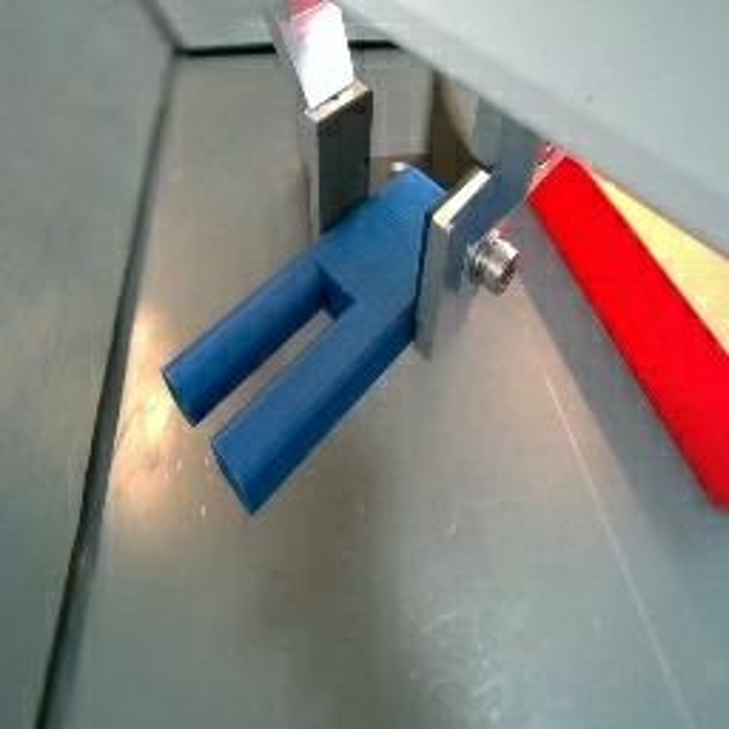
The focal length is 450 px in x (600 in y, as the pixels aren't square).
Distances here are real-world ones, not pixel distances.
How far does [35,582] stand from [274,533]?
3.83 inches

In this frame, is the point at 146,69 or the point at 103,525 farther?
the point at 146,69

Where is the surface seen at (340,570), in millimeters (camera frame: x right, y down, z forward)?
(-7, 70, 203)

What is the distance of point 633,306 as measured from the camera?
0.843 feet

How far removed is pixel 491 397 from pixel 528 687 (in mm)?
112

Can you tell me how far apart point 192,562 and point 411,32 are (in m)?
0.188

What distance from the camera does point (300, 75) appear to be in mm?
131

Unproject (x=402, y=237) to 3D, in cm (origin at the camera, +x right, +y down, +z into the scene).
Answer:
(1.6, -3.3, 15.1)

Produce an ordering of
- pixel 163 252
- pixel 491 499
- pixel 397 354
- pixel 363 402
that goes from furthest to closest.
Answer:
pixel 163 252 > pixel 363 402 > pixel 491 499 > pixel 397 354

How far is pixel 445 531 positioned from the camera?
214 mm

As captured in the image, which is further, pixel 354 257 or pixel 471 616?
pixel 471 616

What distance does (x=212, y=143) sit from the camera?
37.5 centimetres

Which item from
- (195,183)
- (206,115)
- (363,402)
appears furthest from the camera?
(206,115)

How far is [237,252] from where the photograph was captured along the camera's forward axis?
309 mm

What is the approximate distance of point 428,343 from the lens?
139mm

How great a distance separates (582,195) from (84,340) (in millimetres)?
306

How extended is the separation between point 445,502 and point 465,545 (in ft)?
0.060

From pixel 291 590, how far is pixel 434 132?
259mm

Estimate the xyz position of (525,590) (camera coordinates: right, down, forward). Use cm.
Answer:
(7.7, 7.6, 20.0)

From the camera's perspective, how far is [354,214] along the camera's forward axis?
0.157 meters

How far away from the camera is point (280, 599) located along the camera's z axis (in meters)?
0.196

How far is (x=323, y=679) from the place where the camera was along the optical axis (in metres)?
0.181

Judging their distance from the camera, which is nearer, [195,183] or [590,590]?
[590,590]
